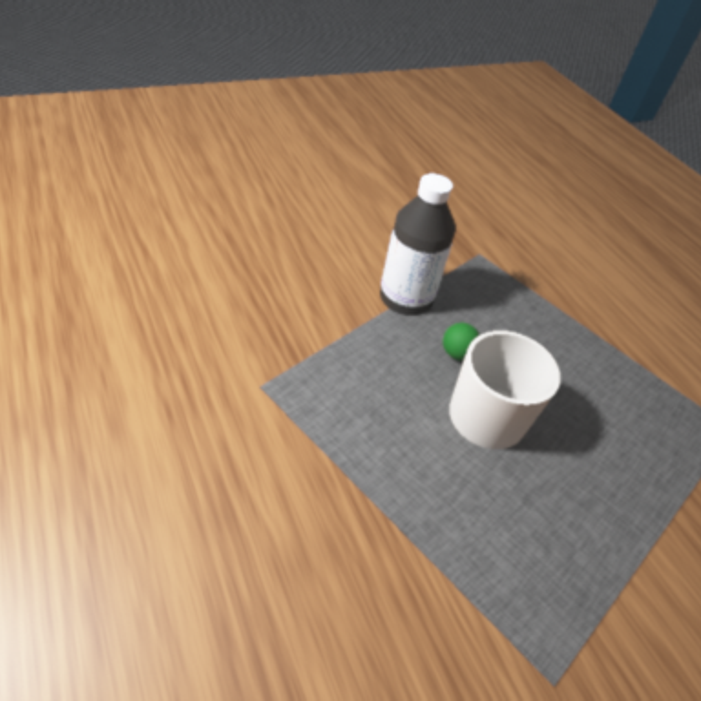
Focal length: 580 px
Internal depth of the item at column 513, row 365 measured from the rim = 7.2 cm
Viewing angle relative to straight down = 42°
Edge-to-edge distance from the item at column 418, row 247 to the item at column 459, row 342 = 4.5 cm
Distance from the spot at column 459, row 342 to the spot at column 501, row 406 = 11.1 cm
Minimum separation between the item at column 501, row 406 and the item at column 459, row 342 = 2.2 cm
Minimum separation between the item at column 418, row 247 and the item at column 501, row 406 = 10.3 cm
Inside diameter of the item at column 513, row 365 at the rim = 7.8 cm
